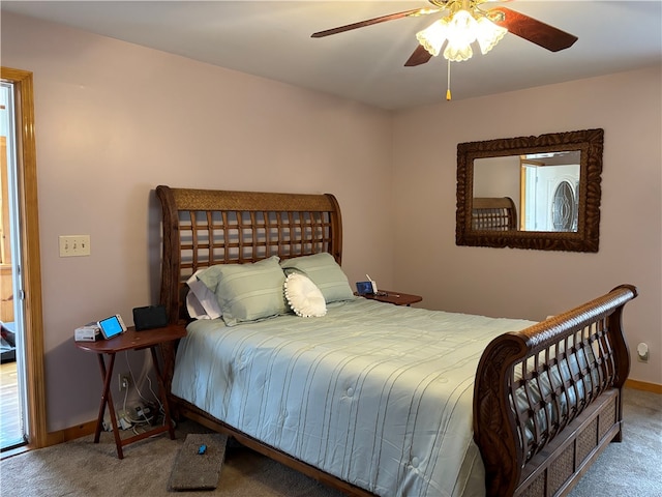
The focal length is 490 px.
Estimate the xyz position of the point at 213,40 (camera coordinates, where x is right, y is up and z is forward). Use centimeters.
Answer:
(-71, 125, 296)

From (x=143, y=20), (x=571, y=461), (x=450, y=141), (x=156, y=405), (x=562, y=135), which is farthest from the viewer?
(x=450, y=141)

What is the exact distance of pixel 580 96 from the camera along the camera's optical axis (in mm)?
3785

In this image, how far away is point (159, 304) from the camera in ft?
10.3

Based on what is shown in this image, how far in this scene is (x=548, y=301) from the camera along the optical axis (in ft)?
13.2

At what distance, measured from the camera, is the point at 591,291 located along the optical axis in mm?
3822

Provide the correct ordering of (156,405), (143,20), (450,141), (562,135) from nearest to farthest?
1. (143,20)
2. (156,405)
3. (562,135)
4. (450,141)

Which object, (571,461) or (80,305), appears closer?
(571,461)

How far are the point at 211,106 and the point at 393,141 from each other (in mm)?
2126

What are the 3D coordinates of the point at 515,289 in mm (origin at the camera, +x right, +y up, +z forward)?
(1583, -350, 4215)

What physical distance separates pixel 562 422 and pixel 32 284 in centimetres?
274

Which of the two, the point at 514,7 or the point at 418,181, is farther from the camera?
the point at 418,181

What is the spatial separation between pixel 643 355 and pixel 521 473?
243 cm

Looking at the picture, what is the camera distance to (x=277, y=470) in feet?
8.27

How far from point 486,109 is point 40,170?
3.45 meters

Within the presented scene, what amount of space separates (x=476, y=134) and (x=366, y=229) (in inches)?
51.8

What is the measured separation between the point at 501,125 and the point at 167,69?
273 centimetres

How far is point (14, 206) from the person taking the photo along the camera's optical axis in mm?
2689

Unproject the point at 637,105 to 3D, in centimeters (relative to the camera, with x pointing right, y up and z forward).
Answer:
(221, 103, 355)

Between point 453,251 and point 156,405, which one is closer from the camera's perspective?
point 156,405

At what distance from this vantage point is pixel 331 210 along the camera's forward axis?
4113 mm

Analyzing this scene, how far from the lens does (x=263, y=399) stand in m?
2.41

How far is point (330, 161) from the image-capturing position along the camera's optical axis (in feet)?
14.2
